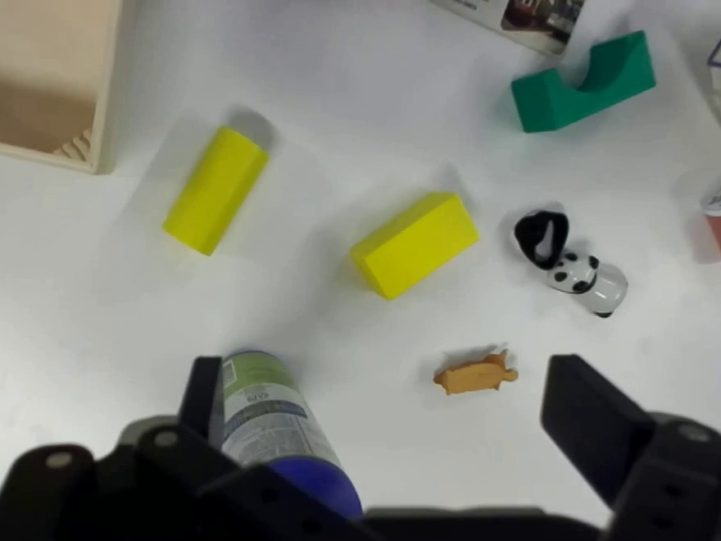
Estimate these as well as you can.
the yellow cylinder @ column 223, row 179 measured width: 2.8 cm
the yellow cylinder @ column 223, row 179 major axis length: 5.8 cm
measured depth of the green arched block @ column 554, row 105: 30.3 cm
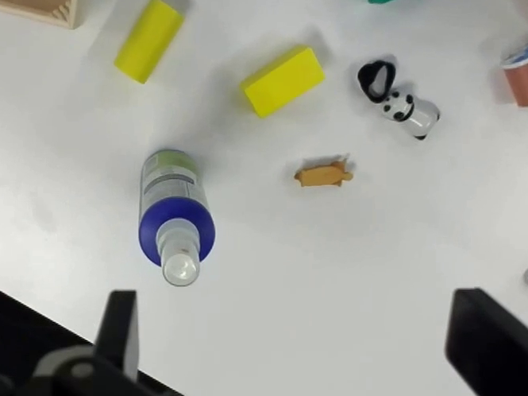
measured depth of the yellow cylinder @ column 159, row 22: 42.9 cm
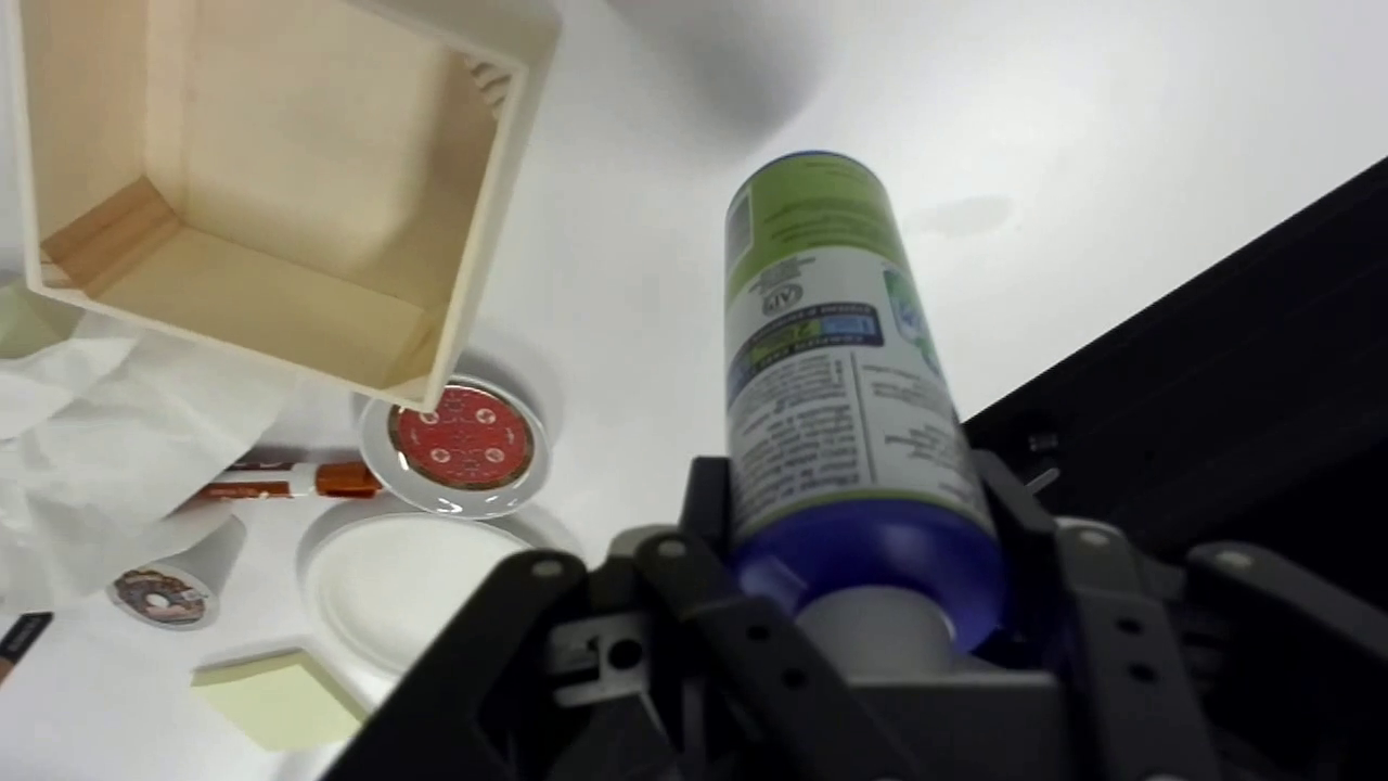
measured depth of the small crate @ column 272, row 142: 28.3 cm
